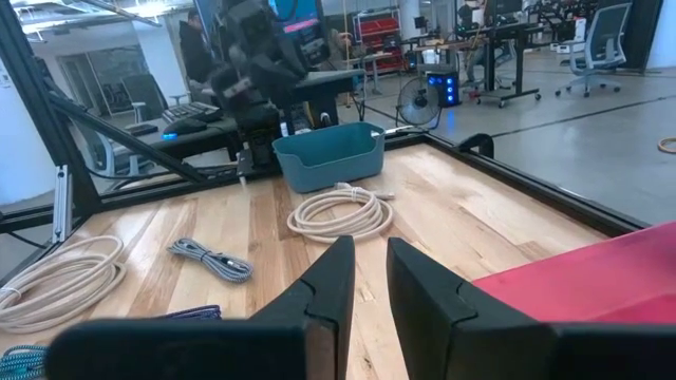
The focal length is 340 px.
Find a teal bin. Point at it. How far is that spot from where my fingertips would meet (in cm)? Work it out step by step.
Where the fingertips would meet: at (372, 252), depth ≈ 10.9 cm
Teal bin: at (351, 163), depth ≈ 61.2 cm
Ahead = object depth − fingertip depth = 61.2 − 10.9 = 50.3 cm
Right of the fingertips ≈ 1.1 cm
Down from the fingertips ≈ -7.3 cm
Distance = √(ahead² + right² + down²) = √(50.3² + 1.1² + (-7.3)²) = 50.8 cm
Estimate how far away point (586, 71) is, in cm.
472.7
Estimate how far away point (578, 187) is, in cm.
243.2
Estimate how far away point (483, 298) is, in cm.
6.7
